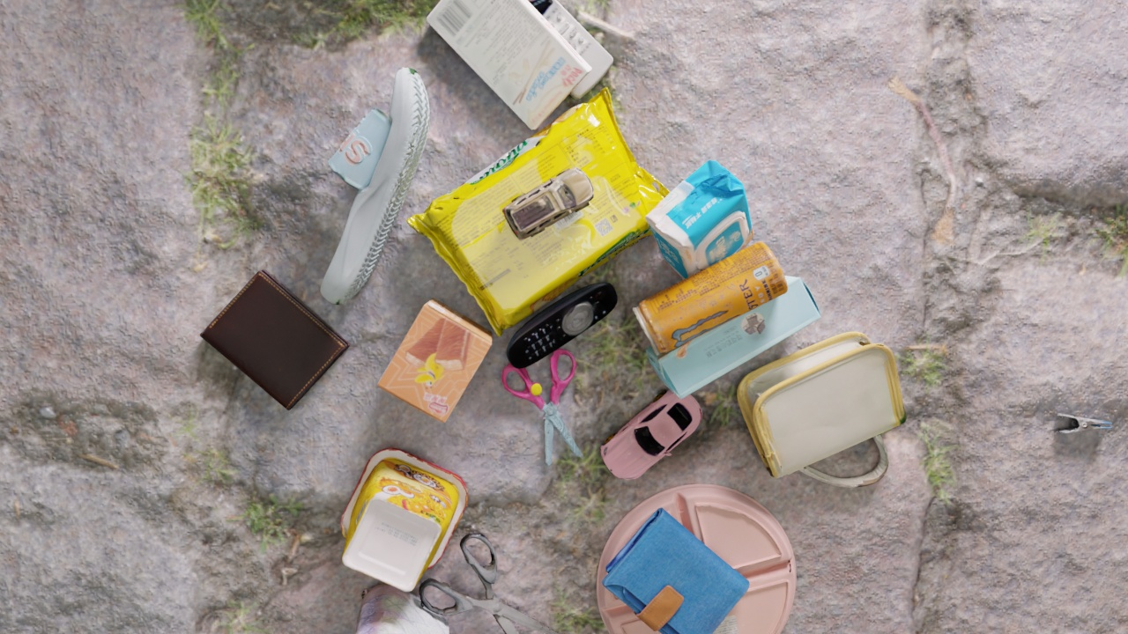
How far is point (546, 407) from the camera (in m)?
0.873
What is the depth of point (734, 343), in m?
0.829
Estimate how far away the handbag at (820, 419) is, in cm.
88.7
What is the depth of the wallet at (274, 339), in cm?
85.0
